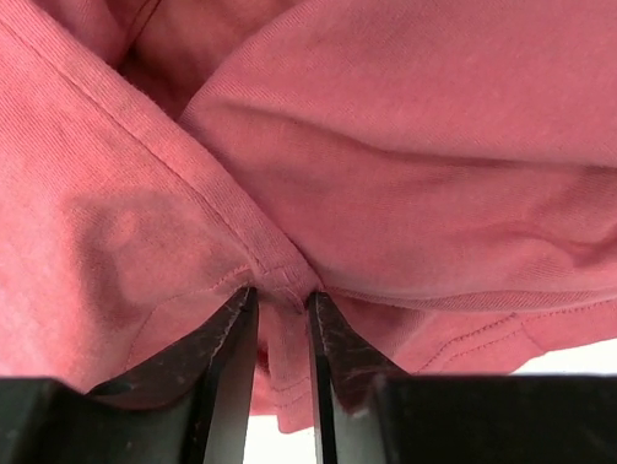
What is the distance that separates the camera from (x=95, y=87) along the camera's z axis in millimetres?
113

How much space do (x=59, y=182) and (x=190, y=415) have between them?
73 mm

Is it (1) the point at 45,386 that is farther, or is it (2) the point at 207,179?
(2) the point at 207,179

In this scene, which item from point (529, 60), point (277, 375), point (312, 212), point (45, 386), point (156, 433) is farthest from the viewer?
point (277, 375)

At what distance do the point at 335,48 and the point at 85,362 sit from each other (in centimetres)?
11.3

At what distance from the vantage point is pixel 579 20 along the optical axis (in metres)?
0.107

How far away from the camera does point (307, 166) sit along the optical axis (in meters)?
0.130

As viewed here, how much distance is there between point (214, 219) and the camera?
0.125 meters

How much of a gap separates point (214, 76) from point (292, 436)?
17.3 cm

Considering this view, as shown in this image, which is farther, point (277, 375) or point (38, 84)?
point (277, 375)

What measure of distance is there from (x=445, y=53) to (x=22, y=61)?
9.7 cm

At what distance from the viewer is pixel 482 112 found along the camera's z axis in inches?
4.33

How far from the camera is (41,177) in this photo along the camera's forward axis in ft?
0.390

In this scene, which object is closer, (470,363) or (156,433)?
(156,433)

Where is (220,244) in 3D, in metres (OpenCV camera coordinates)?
(-0.024, 0.004, 0.132)

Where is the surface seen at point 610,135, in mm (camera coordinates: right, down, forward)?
(65, -21, 105)

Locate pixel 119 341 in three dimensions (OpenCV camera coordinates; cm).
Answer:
(-5.8, 3.4, 14.6)

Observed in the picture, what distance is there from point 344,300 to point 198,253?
0.165ft

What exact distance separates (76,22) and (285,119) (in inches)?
2.50

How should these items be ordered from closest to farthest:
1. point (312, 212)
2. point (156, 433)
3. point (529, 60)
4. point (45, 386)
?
point (45, 386)
point (156, 433)
point (529, 60)
point (312, 212)

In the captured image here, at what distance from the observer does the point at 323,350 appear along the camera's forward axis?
9.9 cm

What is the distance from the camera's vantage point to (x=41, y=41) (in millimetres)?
108

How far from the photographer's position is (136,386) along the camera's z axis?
75 mm
